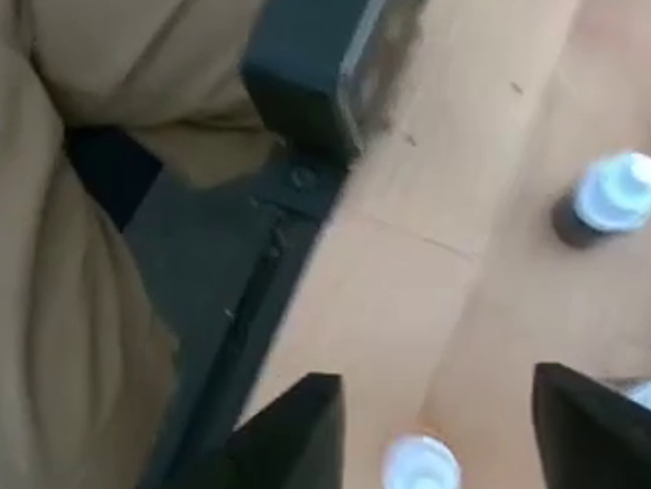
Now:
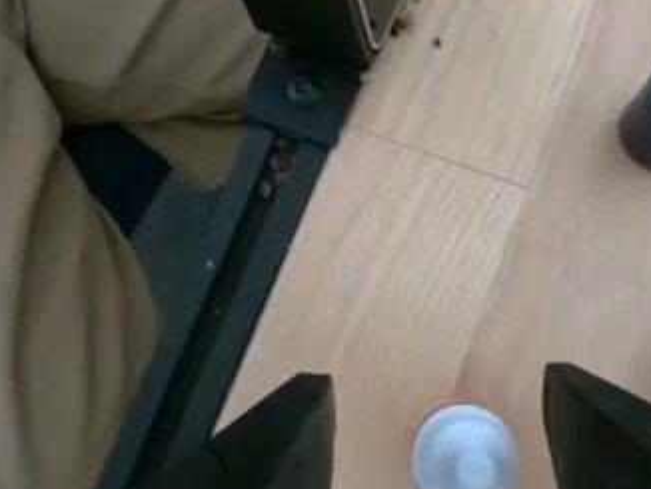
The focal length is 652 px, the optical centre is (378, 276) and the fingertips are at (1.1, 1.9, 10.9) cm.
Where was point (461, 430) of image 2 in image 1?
[419, 455]
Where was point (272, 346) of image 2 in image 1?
[279, 371]
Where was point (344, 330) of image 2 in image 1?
[335, 365]
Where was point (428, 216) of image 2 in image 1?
[403, 277]
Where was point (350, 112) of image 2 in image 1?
[339, 194]
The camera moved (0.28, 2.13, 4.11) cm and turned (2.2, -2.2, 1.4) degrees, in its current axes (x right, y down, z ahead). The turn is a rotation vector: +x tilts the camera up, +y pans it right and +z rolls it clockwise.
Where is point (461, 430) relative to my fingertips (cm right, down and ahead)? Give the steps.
Same point in image 1: (419, 455)
Lens distortion: small
Without the rotation = (419, 455) rotated by (-2.2, 2.2, -1.4) degrees = (450, 481)
Disparity in y = 481 - 430 = 51 px
Pixels from centre = 481 - 276 = 205 px
Depth = (focal length × move down - pixels from centre × move ahead) / disparity = (652 × 2.13 - 205 × 4.11) / 51 = (1388.76 - 842.55) / 51 = 546.21 / 51 = 10.7 cm
Right of the camera = (x - centre x) × depth / focal length = (461 - 378) × 10.7 / 652 = 1.4 cm
Down from the camera = (y - centre y) × depth / focal length = (430 - 276) × 10.7 / 652 = 2.5 cm
From the fingertips = (right, down, depth) - fingertips = (1.4, 2.5, 10.7) - (1.1, 1.9, 10.9) = (0.3, 0.6, -0.2) cm
Between the fingers? yes
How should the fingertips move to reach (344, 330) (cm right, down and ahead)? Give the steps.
Same point in image 1: (335, 365)
Lens distortion: small
Without the rotation = (335, 365) rotated by (-2.2, 2.2, -1.4) degrees = (362, 391)
Disparity in y = 391 - 330 = 61 px
Pixels from centre = 391 - 276 = 115 px
Depth = (focal length × move down - pixels from centre × move ahead) / disparity = (652 × 2.13 - 115 × 4.11) / 61 = (1388.76 - 472.65) / 61 = 916.11 / 61 = 15.0 cm
Right of the camera = (x - centre x) × depth / focal length = (344 - 378) × 15.0 / 652 = -0.8 cm
Down from the camera = (y - centre y) × depth / focal length = (330 - 276) × 15.0 / 652 = 1.2 cm
From the fingertips = (right, down, depth) - fingertips = (-0.8, 1.2, 15.0) - (1.1, 1.9, 10.9) = (-1.9, -0.7, 4.1) cm
Between the fingers? no
